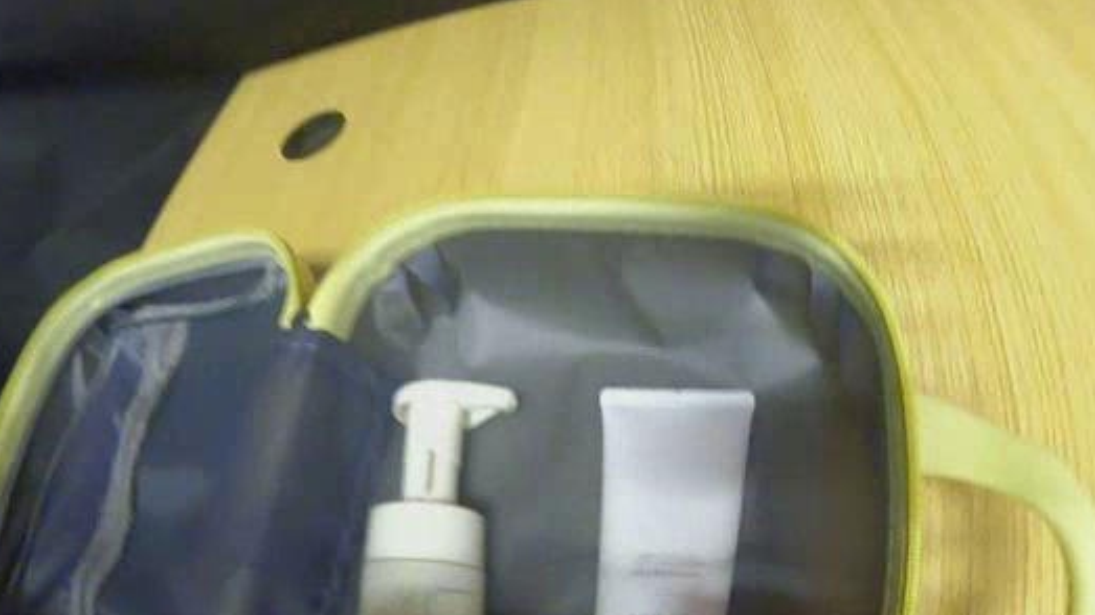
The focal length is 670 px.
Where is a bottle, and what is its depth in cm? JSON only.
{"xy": [419, 561], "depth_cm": 21.4}
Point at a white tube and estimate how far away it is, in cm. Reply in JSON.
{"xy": [671, 436], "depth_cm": 23.8}
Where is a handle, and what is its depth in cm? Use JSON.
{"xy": [968, 452], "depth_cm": 17.9}
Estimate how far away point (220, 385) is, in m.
0.324
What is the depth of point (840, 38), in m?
0.319
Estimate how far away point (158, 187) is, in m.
0.591
